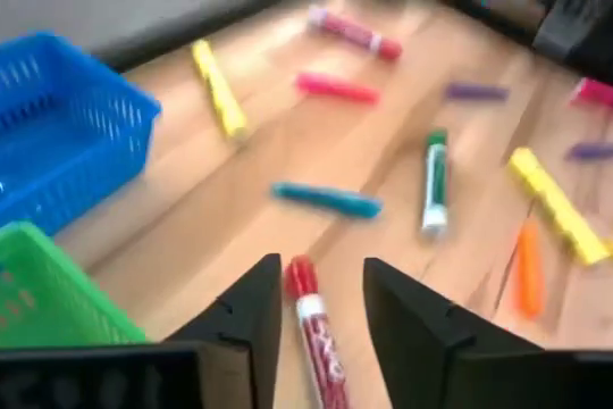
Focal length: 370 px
**Question:** Suppose a robot drags the green bin seen at x=7, y=297 a little to the left. Relative to the image, is that toward the centre or away from the centre?
**Answer:** Away from the centre.

**Question:** Which half of the photo would a careless crop have to discard to lose the part of the green bin seen at x=7, y=297, right or left?
**Answer:** Left.

